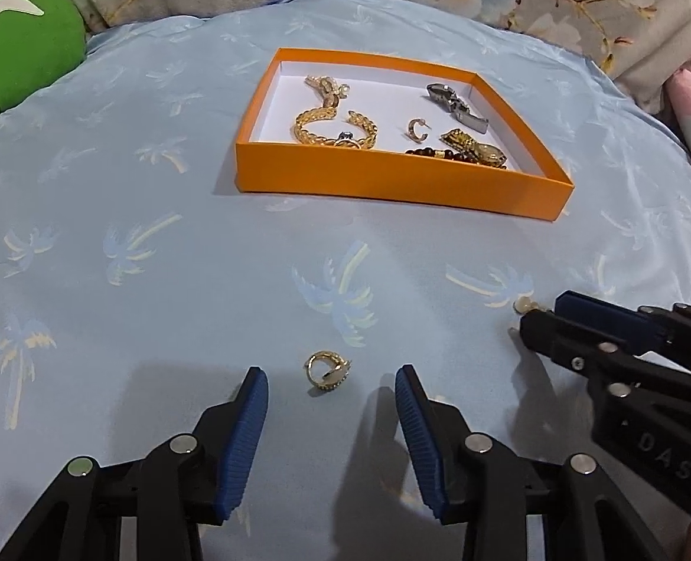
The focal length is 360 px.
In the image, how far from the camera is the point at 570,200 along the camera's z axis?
243 millimetres

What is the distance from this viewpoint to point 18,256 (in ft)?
0.477

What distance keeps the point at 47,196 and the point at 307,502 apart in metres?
0.242

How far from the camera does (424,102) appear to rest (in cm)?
31.1

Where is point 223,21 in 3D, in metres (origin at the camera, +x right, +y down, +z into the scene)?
(-0.164, -0.360, 0.389)

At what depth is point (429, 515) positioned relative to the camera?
0.339 ft

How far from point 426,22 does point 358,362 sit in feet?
1.617

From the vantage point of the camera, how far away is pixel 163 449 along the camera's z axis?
0.231 feet

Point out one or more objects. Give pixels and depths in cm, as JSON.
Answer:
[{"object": "gold earring", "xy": [325, 370], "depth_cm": 13.5}, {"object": "orange box", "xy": [388, 183], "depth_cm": 19.3}, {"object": "blue palm-print cloth", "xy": [151, 281], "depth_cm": 15.0}]

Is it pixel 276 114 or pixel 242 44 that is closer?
pixel 276 114

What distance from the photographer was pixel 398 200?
20.2 cm

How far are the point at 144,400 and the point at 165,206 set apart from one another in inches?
4.46

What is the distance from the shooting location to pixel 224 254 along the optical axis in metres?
0.165

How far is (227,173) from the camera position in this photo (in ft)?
0.680

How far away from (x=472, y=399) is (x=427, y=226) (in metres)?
0.099

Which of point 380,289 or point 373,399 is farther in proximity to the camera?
point 380,289

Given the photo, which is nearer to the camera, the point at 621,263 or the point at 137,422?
the point at 137,422

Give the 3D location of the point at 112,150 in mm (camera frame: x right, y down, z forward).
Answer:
(-172, -97, 217)
